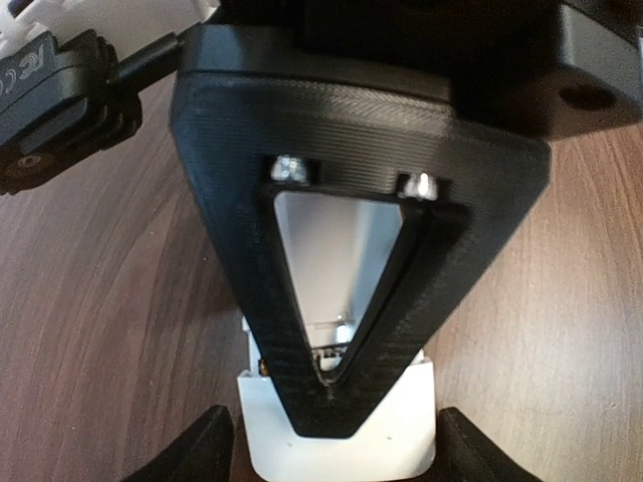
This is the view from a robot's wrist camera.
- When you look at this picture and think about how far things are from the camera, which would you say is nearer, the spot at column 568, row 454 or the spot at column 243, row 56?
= spot at column 243, row 56
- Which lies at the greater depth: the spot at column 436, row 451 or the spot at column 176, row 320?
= spot at column 176, row 320
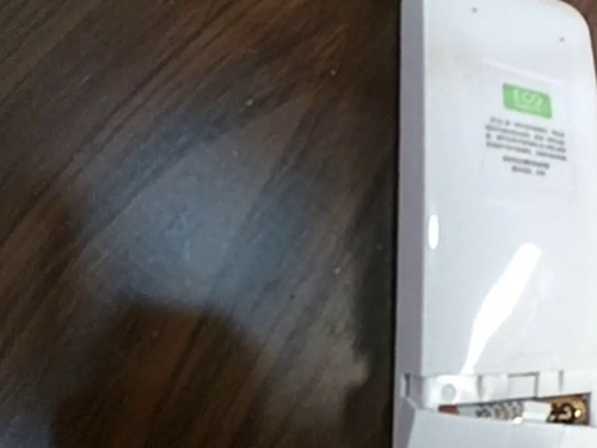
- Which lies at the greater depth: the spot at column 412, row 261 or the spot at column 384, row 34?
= spot at column 384, row 34
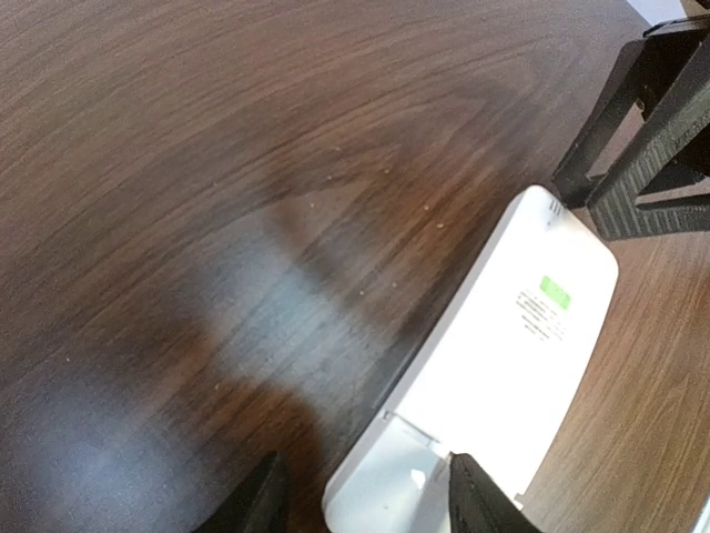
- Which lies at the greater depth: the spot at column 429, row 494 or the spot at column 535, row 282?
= spot at column 535, row 282
